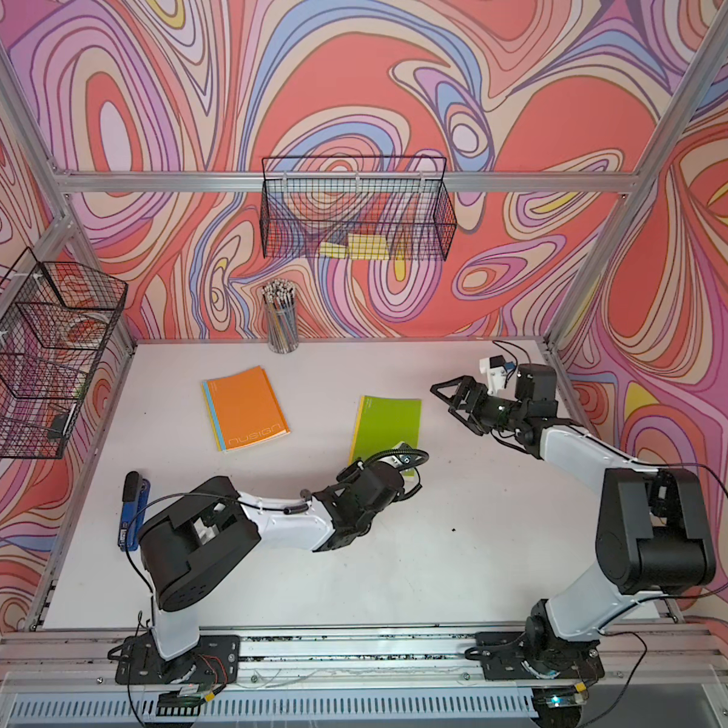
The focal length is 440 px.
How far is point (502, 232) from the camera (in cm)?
103.1
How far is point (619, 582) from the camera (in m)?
0.485
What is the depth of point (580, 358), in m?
1.155
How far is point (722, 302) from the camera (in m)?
0.738
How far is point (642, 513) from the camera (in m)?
0.478
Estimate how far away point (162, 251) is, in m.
1.050
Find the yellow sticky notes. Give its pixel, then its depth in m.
(369, 248), 0.841 m
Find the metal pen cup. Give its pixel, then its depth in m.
(282, 307), 1.090 m
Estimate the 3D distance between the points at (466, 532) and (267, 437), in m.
0.461
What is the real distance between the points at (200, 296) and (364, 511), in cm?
73.9
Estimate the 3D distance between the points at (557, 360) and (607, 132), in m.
0.583
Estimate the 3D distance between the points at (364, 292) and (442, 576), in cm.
69.0
